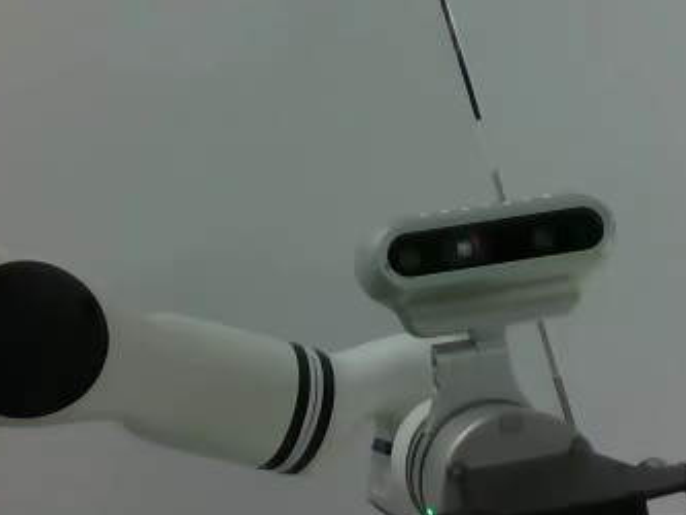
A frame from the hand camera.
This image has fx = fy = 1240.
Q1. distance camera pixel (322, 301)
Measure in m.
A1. Roughly 0.780 meters

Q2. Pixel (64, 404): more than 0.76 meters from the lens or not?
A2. No

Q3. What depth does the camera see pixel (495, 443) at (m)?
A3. Roughly 0.486 meters

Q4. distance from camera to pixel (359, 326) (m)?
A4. Roughly 0.777 meters

